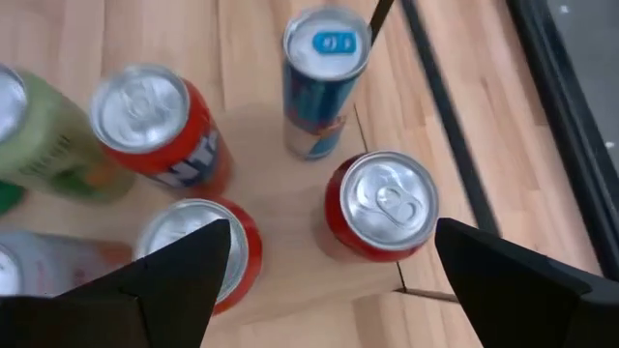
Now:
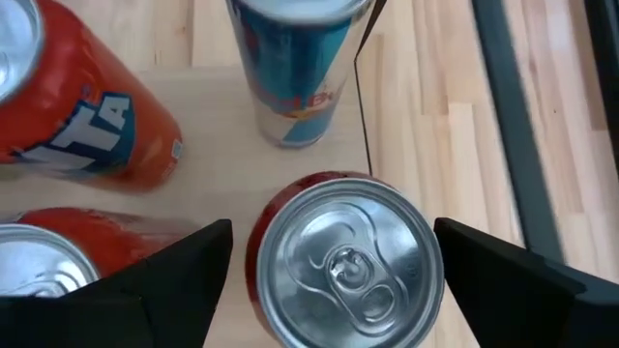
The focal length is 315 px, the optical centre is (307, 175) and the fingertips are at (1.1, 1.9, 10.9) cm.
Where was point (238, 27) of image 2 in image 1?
[287, 82]
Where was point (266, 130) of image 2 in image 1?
[295, 147]
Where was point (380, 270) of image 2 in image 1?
[404, 194]
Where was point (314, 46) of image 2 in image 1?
[337, 91]
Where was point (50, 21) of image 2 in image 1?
[189, 89]
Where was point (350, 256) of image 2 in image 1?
[387, 191]
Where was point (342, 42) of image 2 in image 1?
[352, 87]
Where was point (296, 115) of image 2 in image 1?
[320, 133]
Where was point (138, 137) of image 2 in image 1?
[218, 156]
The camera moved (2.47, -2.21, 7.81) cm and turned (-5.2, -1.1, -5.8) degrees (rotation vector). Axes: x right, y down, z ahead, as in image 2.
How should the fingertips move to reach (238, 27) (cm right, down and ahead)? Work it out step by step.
Same point in image 1: (287, 82)
Lens distortion: small
Corrected for the turn = (287, 82) rotated by (5.2, 1.1, 5.8) degrees = (304, 49)
Shift in x = 304 - 238 = 66 px
Pixels from centre = 304 - 307 = -3 px
Depth = (focal length * move right - pixels from centre * move ahead) / shift = (315 * 2.47 - (-3) * 7.81) / 66 = (778.05 - (-23.43)) / 66 = 801.48 / 66 = 12.1 cm
Right of the camera = (x - centre x) * depth / focal length = (238 - 307) * 12.1 / 315 = -2.7 cm
Down from the camera = (y - centre y) * depth / focal length = (27 - 175) * 12.1 / 315 = -5.7 cm
From the fingertips = (right, down, depth) - fingertips = (-2.7, -5.7, 12.1) - (1.1, 1.9, 10.9) = (-3.8, -7.6, 1.2) cm
Would closing now pinch that exact spot? no
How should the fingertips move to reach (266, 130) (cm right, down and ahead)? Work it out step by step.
Same point in image 1: (295, 147)
Lens distortion: small
Corrected for the turn = (295, 147) rotated by (5.2, 1.1, 5.8) degrees = (305, 117)
Shift in x = 305 - 266 = 39 px
Pixels from centre = 305 - 307 = -2 px
Depth = (focal length * move right - pixels from centre * move ahead) / shift = (315 * 2.47 - (-2) * 7.81) / 39 = (778.05 - (-15.62)) / 39 = 793.67 / 39 = 20.4 cm
Right of the camera = (x - centre x) * depth / focal length = (266 - 307) * 20.4 / 315 = -2.7 cm
Down from the camera = (y - centre y) * depth / focal length = (130 - 175) * 20.4 / 315 = -2.9 cm
From the fingertips = (right, down, depth) - fingertips = (-2.7, -2.9, 20.4) - (1.1, 1.9, 10.9) = (-3.8, -4.8, 9.5) cm
Would closing now pinch that exact spot? no
